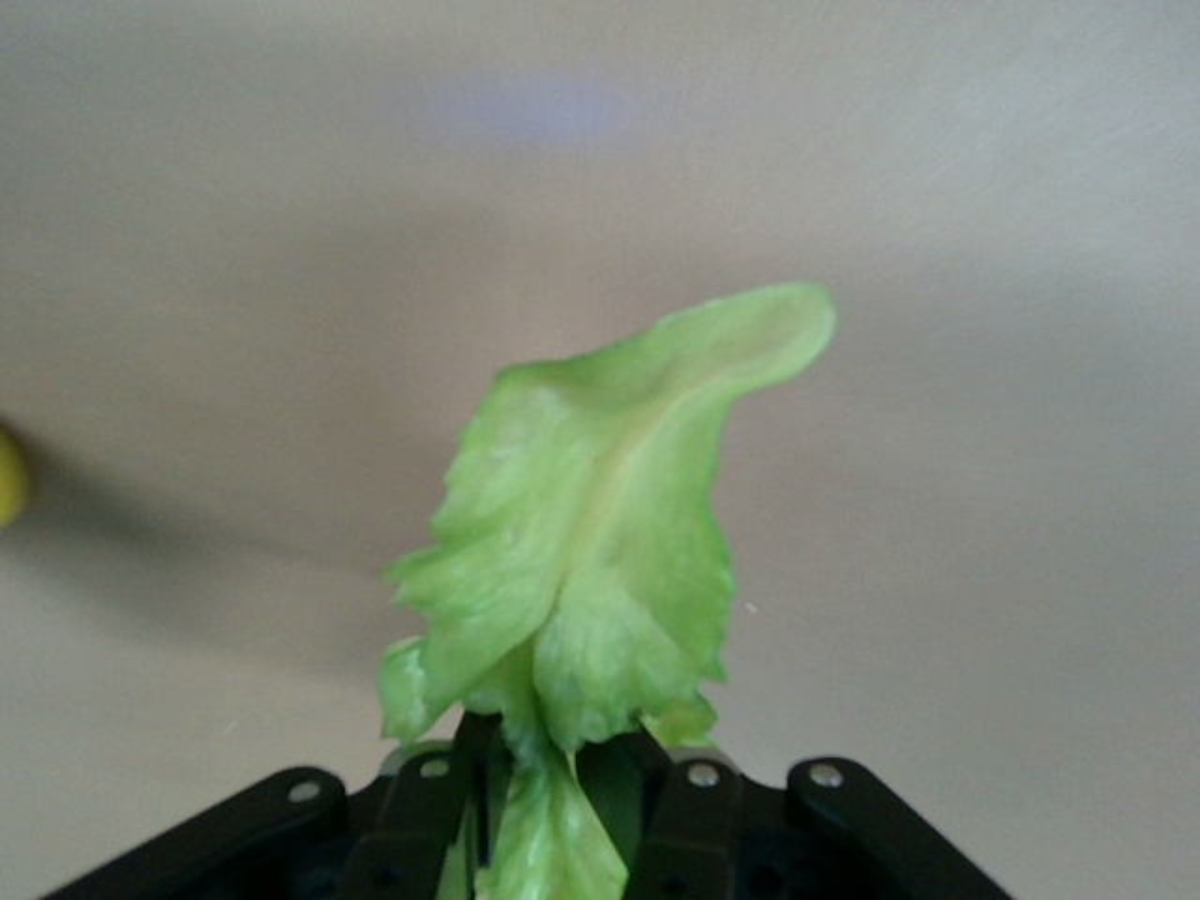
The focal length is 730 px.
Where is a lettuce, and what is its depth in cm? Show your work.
Pixel: (572, 582)
Opposite edges: (431, 524), (727, 614)
Apparent size = √((727 - 431)² + (614 - 524)²) = 309 px
Real size ≈ 5.7 cm
Depth = focal length × real size / apparent size = 730 × 5.7 / 309 = 13.5 cm
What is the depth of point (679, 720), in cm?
13.6
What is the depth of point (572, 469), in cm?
12.3
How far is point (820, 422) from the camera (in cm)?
19.7
